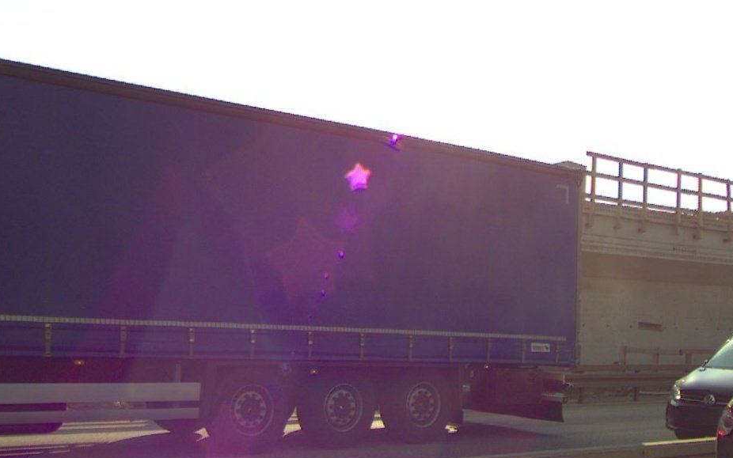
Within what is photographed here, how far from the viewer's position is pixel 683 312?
27383mm

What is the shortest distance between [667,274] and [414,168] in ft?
61.9

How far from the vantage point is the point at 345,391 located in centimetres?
986

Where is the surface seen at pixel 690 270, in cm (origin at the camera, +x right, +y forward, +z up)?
(1088, 2735, -144)

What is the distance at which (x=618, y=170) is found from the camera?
24.0 metres

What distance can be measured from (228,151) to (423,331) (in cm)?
359

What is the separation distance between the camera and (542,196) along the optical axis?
12097mm

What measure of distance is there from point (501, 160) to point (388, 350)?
10.6ft

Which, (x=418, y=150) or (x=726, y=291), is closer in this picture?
(x=418, y=150)

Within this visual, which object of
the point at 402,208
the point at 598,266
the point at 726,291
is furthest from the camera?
the point at 726,291

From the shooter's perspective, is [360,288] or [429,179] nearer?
[360,288]

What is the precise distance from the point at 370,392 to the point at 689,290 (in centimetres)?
2068

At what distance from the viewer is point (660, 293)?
26.8 meters

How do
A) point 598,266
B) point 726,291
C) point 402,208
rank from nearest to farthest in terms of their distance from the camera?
point 402,208
point 598,266
point 726,291

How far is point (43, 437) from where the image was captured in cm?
932

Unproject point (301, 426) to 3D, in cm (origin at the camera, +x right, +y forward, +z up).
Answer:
(-93, 1097, -273)

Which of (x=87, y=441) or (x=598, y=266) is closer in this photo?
(x=87, y=441)

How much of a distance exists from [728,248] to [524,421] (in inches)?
677

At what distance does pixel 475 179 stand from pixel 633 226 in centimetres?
1464

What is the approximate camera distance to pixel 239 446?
8958mm

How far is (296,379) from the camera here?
987cm

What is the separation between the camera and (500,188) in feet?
38.2

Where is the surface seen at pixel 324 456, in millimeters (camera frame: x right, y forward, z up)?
(-482, 8733, -2509)
